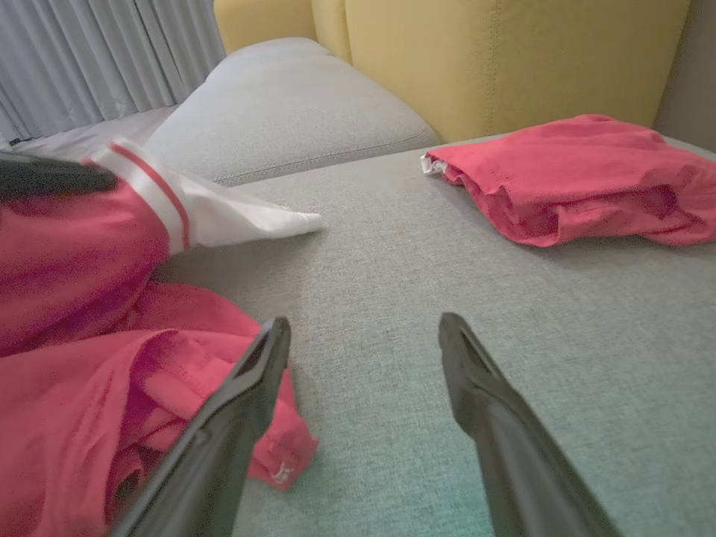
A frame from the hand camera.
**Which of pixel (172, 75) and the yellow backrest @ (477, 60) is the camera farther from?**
Pixel (172, 75)

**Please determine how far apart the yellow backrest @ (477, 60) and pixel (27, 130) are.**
Around 4.09 m

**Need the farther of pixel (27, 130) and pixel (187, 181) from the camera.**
Pixel (27, 130)

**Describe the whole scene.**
Two dark gripper fingers point out over a grey upholstered seat with a yellow back and a light grey cushion. A crumpled pinkish-red cloth with a white, red-striped part lies on the left, with a dark object near it at the edge of the view. Another bundled pinkish-red cloth sits on the right, and grey curtains hang in the background.

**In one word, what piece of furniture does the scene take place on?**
Sofa

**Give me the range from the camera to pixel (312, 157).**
Around 0.56 m

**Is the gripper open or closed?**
It is open.

